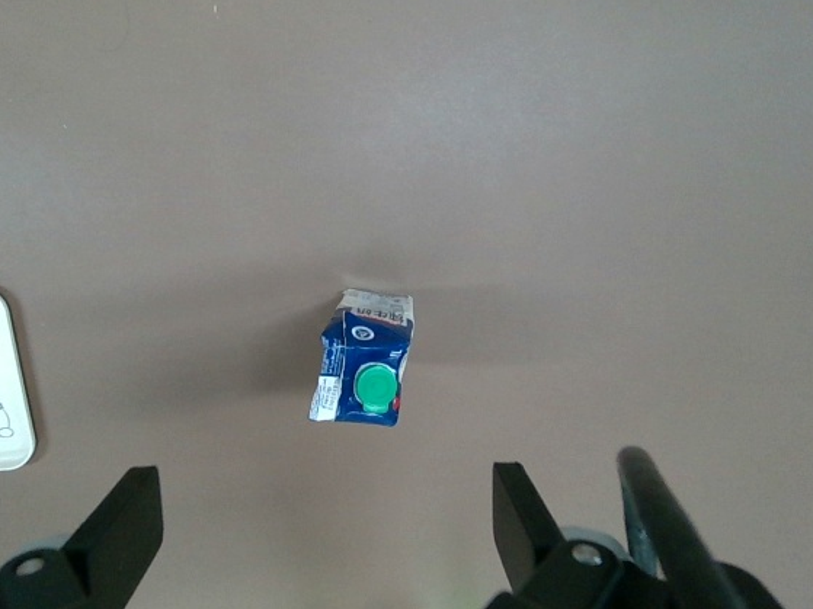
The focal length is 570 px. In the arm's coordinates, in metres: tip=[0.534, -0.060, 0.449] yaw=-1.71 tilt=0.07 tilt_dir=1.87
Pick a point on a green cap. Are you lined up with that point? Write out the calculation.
Green cap: pixel (375, 381)
Where the gripper would land: (375, 262)
Error right in the picture: about 0.007 m
Error up in the picture: about -0.062 m
Picture right, in the arm's axes = (cos(yaw), sin(yaw)) = (cos(-1.71), sin(-1.71)) = (-0.139, -0.990)
Picture up, in the arm's axes = (-sin(yaw), cos(yaw)) = (0.990, -0.139)
Move = error right * picture right + error up * picture up = 0.007 * (-0.139, -0.990) + (-0.062) * (0.990, -0.139) = (-0.062, 0.002) m
Goal = tip + move = (0.534, -0.060) + (-0.062, 0.002) = (0.472, -0.058) m
Length of the move = sqrt((-0.062)^2 + 0.002^2) = 0.062 m
Lined up (within 0.02 m)? 0.062 >= 0.02, so no
